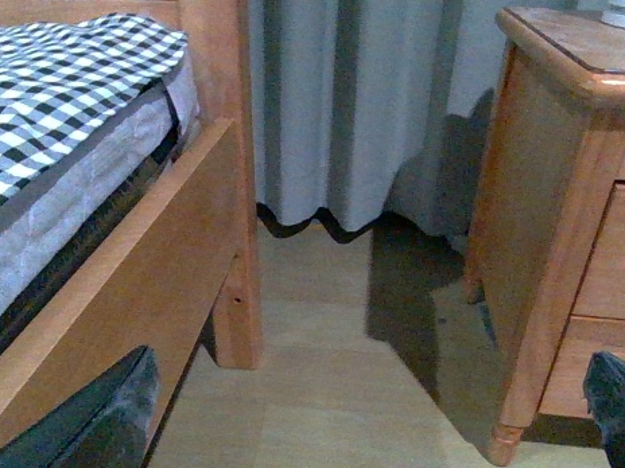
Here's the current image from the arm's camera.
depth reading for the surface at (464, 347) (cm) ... 84.0
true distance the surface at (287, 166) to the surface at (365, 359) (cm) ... 40.7
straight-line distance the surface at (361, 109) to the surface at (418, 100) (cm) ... 11.7
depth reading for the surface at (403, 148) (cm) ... 104.7
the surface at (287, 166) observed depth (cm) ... 103.0
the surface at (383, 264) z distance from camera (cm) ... 104.9
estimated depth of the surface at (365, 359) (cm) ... 81.7
